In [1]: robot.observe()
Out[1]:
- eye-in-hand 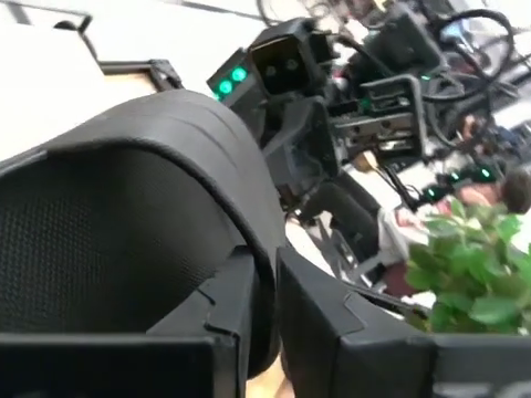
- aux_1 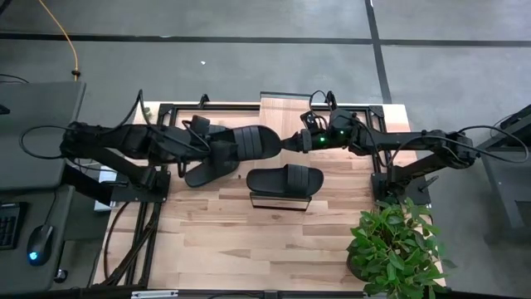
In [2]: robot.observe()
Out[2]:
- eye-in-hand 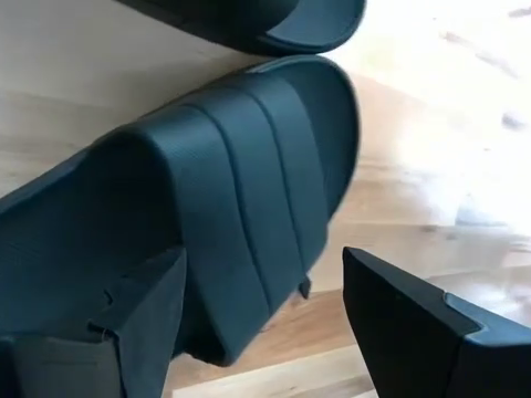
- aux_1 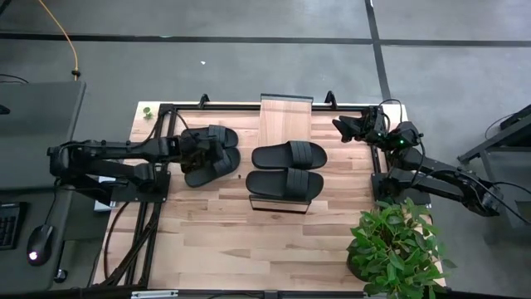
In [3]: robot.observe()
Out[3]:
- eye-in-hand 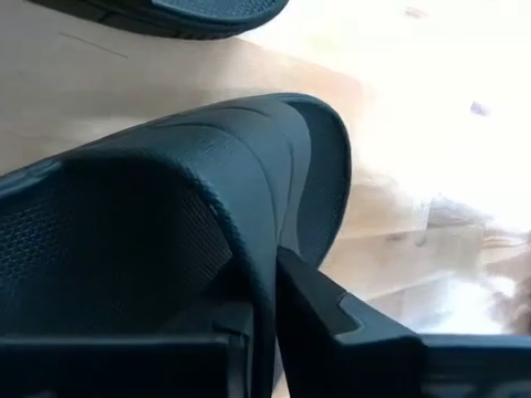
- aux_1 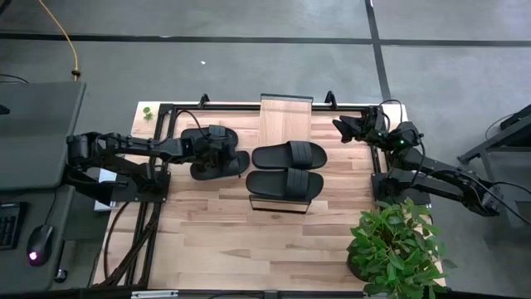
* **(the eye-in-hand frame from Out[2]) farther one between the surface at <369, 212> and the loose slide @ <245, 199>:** the surface at <369, 212>
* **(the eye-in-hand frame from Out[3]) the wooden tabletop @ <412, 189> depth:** 253 mm
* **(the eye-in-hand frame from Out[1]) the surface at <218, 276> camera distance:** 80 mm
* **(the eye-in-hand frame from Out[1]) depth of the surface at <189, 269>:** 155 mm
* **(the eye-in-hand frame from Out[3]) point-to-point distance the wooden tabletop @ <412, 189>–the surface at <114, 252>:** 207 mm
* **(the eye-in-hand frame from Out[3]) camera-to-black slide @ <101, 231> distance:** 108 mm
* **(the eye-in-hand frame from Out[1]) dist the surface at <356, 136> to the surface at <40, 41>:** 354 mm
